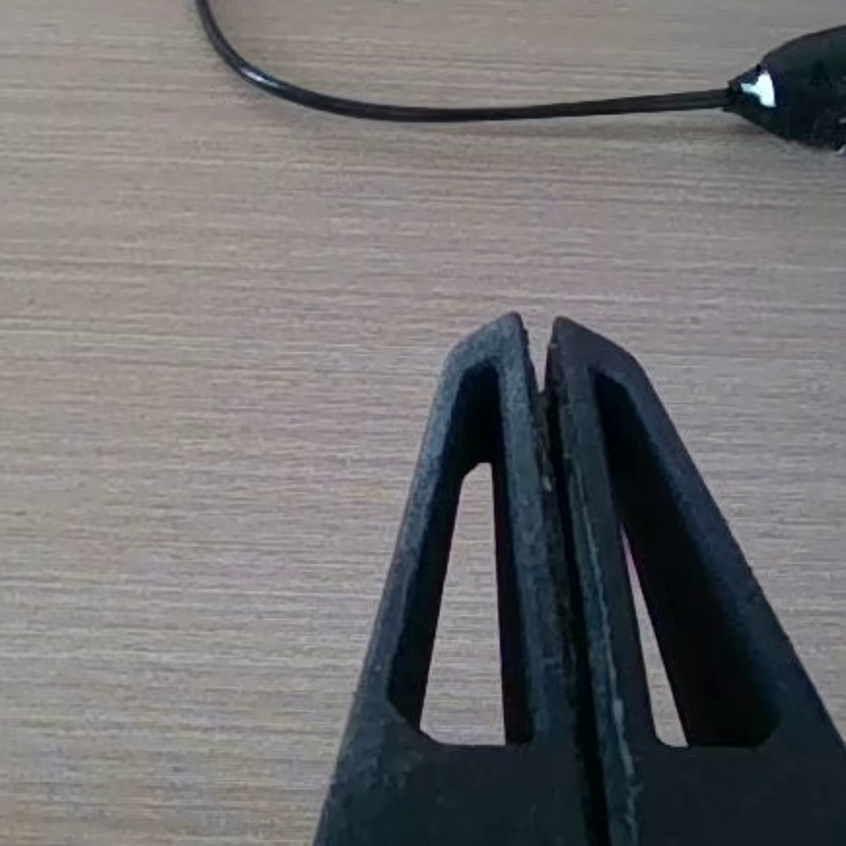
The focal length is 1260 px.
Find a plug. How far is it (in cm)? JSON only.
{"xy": [829, 94], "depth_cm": 33.2}
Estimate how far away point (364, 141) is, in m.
0.340
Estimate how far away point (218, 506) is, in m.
0.285
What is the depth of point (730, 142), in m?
0.346
